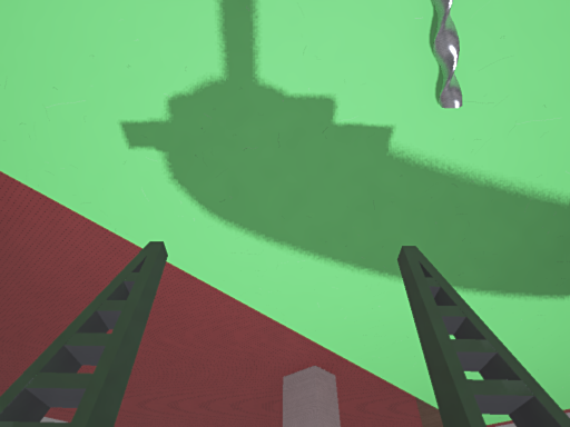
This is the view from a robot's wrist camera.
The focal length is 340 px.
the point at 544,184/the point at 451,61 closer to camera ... The point at 451,61
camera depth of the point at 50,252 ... 1.675 m
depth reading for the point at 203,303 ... 1.979 m
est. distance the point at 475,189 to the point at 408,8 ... 0.131 m
